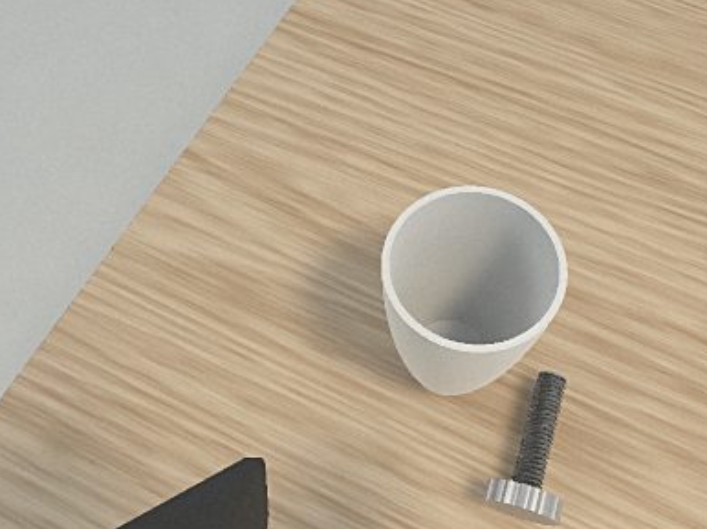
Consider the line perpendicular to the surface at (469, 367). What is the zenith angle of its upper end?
Around 87°
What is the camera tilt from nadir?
Around 27°
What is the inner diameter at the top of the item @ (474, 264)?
Around 69 millimeters
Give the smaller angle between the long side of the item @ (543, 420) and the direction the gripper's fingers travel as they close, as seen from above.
Around 72°
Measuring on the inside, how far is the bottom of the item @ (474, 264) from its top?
Around 113 millimeters
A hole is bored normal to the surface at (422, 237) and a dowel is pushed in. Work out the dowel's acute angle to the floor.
Around 3°
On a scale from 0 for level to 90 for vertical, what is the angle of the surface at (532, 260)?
Around 87°
